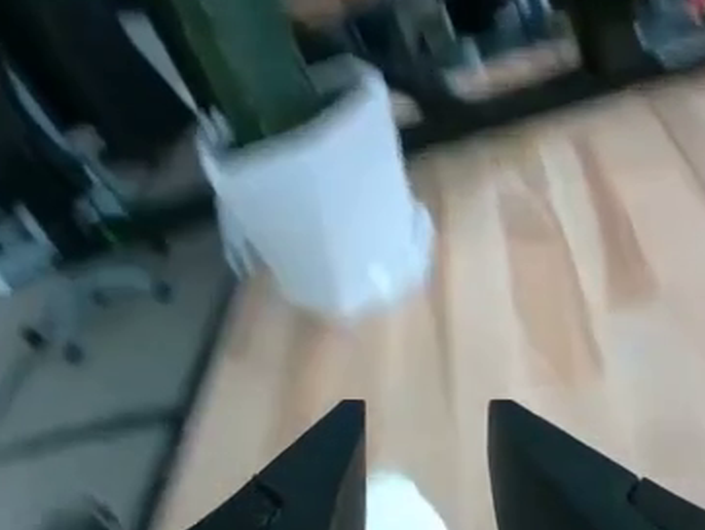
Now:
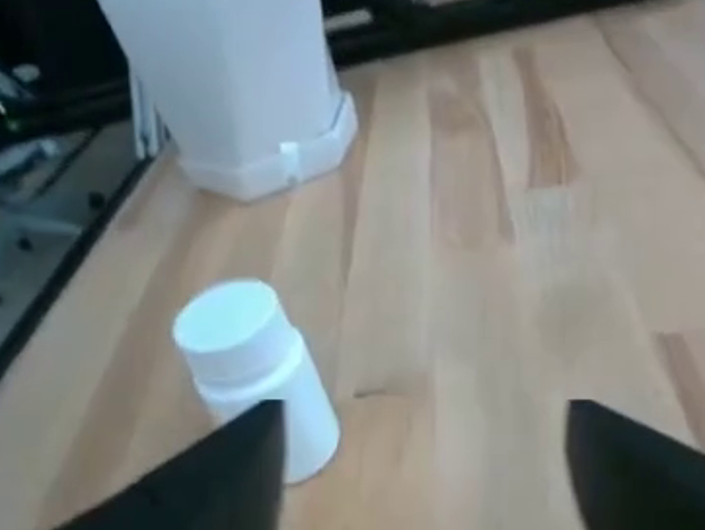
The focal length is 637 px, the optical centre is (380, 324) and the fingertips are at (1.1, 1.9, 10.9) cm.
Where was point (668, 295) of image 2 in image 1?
out of view
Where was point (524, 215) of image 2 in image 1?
[610, 341]
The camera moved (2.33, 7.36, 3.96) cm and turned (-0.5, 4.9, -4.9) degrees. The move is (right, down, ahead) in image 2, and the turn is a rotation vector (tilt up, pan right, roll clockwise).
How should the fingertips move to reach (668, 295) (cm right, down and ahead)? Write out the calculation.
In image 1: out of view, so can't triangulate
Estimated depth ≈ 26.4 cm
Right of the camera = (x - centre x) * depth / focal length = (668 - 380) * 26.4 / 637 = 11.9 cm
Down from the camera = (y - centre y) * depth / focal length = (295 - 324) * 26.4 / 637 = -1.2 cm
From the fingertips = (right, down, depth) - fingertips = (11.9, -1.2, 26.4) - (1.1, 1.9, 10.9) = (10.8, -3.1, 15.5) cm
Would closing now pinch that exact spot? no
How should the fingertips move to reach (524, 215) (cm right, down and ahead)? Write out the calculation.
In image 1: (610, 341)
Lens distortion: small
Corrected for the turn = (610, 341) rotated by (0.5, -4.9, 4.9) degrees = (548, 352)
Disparity in y = 352 - 215 = 137 px
Pixels from centre = 352 - 324 = 28 px
Depth = (focal length * move down - pixels from centre * move ahead) / disparity = (637 * 7.36 - 28 * 3.96) / 137 = (4688.32 - 110.88) / 137 = 4577.44 / 137 = 33.4 cm
Right of the camera = (x - centre x) * depth / focal length = (524 - 380) * 33.4 / 637 = 7.6 cm
Down from the camera = (y - centre y) * depth / focal length = (215 - 324) * 33.4 / 637 = -5.7 cm
From the fingertips = (right, down, depth) - fingertips = (7.6, -5.7, 33.4) - (1.1, 1.9, 10.9) = (6.5, -7.6, 22.5) cm
Would closing now pinch that exact spot? no
